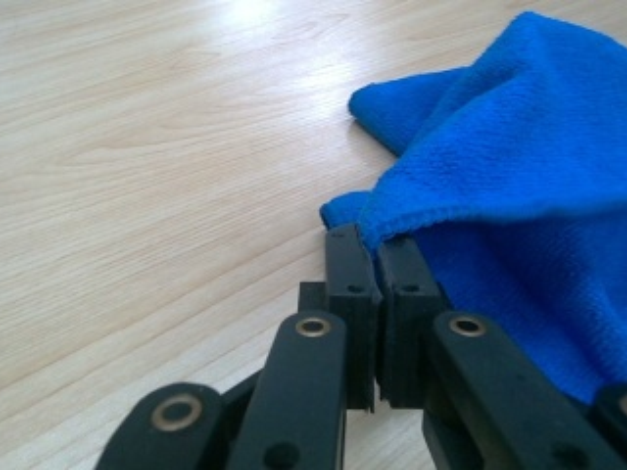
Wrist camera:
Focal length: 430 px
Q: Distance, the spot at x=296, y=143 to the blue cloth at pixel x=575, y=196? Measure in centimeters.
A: Roughly 13.1 centimeters in a straight line.
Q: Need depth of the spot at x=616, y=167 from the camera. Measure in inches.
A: Estimated at 5.7 inches.
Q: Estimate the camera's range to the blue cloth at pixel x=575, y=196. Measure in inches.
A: The depth is 5.3 inches.
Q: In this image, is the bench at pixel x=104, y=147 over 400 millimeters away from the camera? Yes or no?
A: no
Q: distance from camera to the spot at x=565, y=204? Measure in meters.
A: I'd say 0.135 meters.
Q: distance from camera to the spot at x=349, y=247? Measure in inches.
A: Roughly 3.9 inches.
